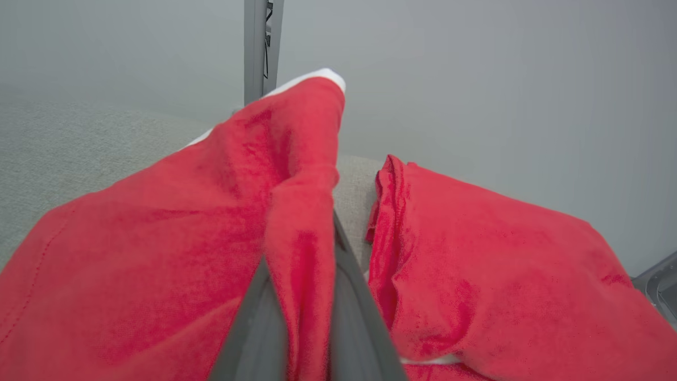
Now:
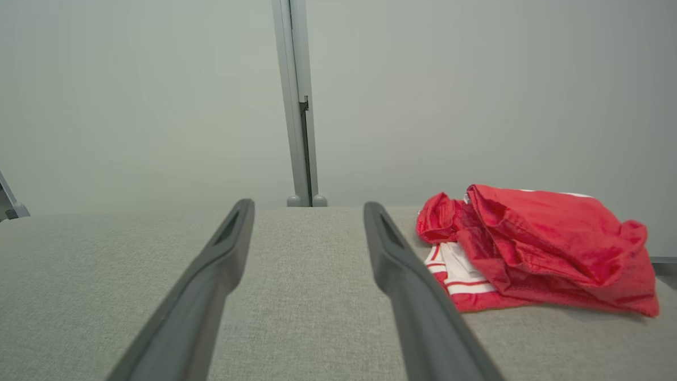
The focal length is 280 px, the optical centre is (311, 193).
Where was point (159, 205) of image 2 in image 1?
[63, 79]
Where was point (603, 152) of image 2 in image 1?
[618, 148]
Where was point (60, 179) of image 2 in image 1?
out of view
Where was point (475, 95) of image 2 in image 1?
[511, 27]
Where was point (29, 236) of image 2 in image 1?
out of view
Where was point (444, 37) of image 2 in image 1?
out of view
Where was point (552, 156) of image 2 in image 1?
[562, 136]
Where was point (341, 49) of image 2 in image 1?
out of view
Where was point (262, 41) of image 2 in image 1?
out of view
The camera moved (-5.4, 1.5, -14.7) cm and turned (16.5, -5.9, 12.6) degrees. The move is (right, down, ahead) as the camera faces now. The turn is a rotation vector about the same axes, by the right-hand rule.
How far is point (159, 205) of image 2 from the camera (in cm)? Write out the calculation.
Same point in image 1: (63, 79)
Lens distortion: too large to triangulate
Depth ≈ 84.2 cm
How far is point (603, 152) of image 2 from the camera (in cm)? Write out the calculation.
Same point in image 1: (618, 148)
Lens distortion: too large to triangulate
Depth ≈ 61.6 cm
